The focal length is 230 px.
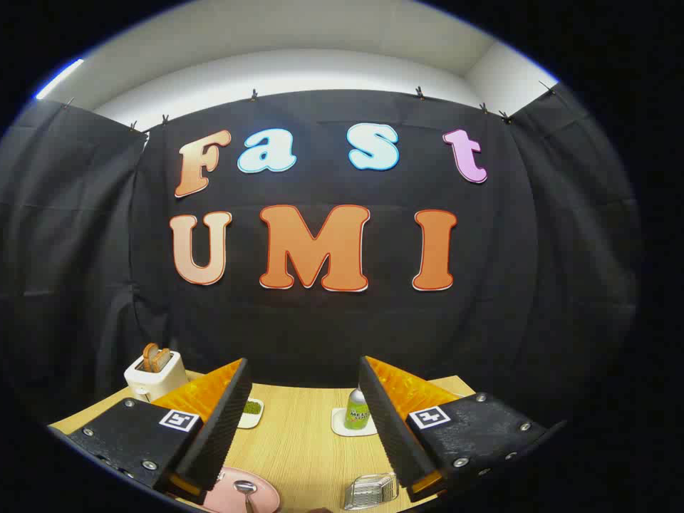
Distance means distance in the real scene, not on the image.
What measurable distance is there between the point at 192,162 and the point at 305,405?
1114 millimetres

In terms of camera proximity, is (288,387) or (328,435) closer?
(328,435)

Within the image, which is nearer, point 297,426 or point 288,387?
point 297,426

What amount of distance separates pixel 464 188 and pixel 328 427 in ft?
3.167

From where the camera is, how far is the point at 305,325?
2.494 ft

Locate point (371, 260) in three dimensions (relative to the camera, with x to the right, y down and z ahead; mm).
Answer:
(96, 14, 749)

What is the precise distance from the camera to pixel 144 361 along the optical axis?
1.261ft

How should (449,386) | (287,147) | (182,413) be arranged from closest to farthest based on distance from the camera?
(182,413) < (449,386) < (287,147)

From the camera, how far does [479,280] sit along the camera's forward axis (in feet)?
2.440

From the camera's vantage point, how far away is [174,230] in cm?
75.6

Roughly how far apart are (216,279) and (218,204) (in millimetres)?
324

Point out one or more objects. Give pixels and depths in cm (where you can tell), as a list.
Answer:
- clear wire cutlery holder [370, 491]
- round pink plate [263, 497]
- light wooden counter [299, 449]
- white toaster [154, 376]: 34.7 cm
- white coaster [338, 425]: 45.7 cm

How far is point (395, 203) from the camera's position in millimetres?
745

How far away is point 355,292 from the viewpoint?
0.753m

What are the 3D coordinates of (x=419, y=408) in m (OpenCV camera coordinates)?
(0.038, 0.075, 0.078)

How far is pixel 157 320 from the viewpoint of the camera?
0.766 metres

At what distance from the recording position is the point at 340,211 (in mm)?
745

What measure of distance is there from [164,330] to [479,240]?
1372 mm
